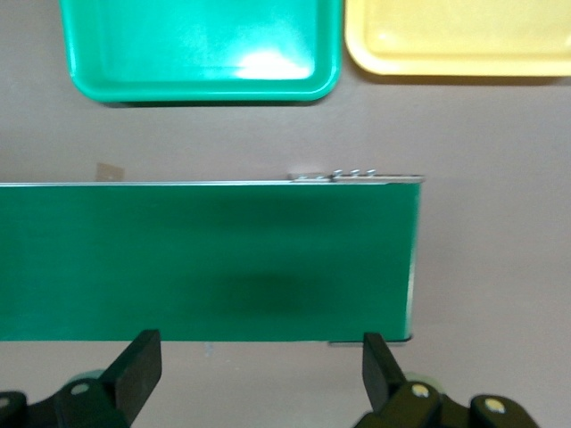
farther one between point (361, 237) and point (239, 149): point (239, 149)
